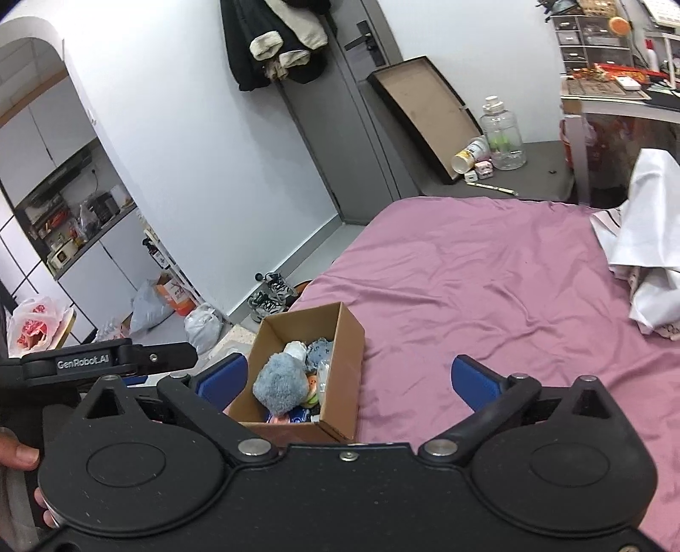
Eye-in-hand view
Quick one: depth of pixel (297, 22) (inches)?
38.2 inches
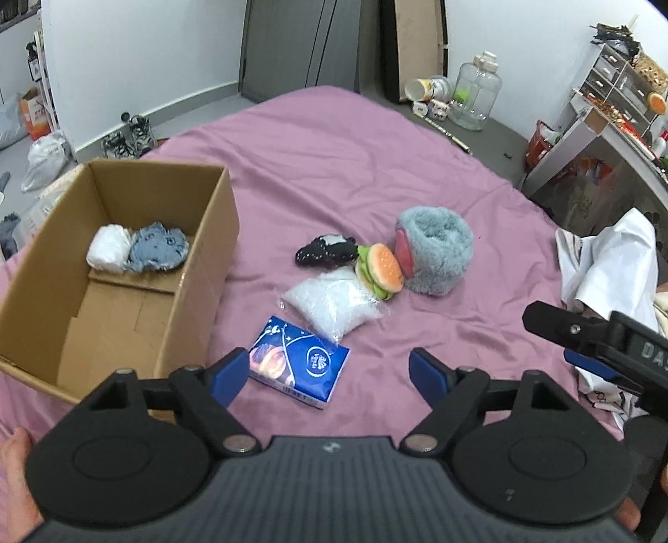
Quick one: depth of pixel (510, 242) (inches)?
15.5 inches
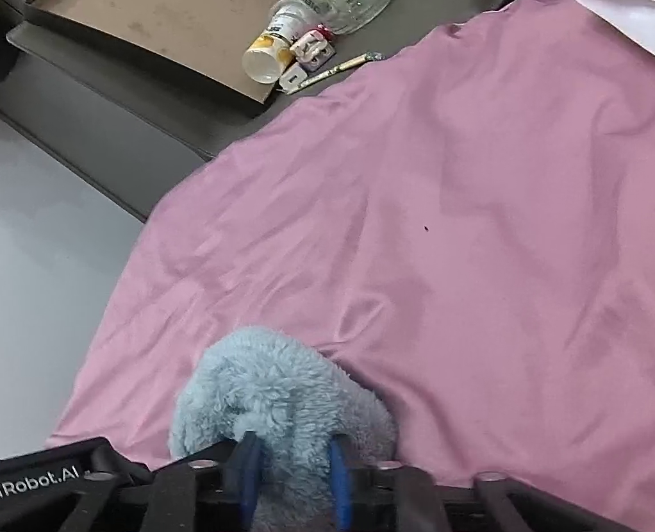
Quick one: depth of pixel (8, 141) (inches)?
49.6 inches
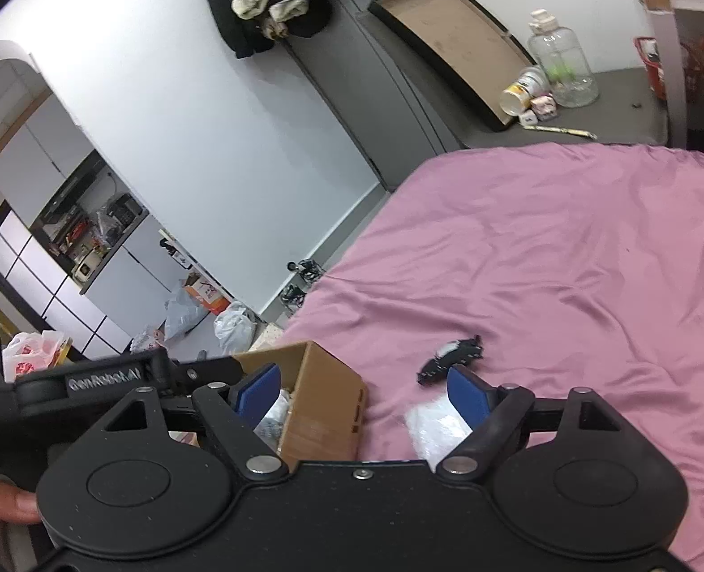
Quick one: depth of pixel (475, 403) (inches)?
4.0 inches
